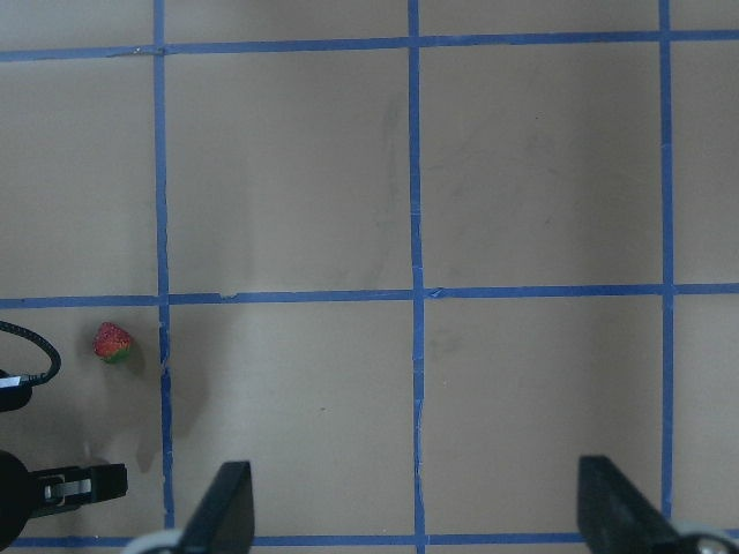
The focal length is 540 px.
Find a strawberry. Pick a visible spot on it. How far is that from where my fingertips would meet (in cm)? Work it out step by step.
Where the fingertips would meet: at (411, 471), depth ~ 16.0 cm
Strawberry: at (111, 343), depth ~ 48.7 cm
Forward = object depth - fingertip depth = 48.7 - 16.0 = 32.7 cm
Right of the fingertips ~ -24.8 cm
Down from the fingertips ~ 0.1 cm
Distance = sqrt(forward**2 + right**2 + down**2) = sqrt(32.7**2 + (-24.8)**2 + 0.1**2) = 41.0 cm
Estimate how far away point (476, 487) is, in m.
0.513
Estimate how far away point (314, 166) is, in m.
0.507
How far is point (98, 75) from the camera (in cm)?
50.8
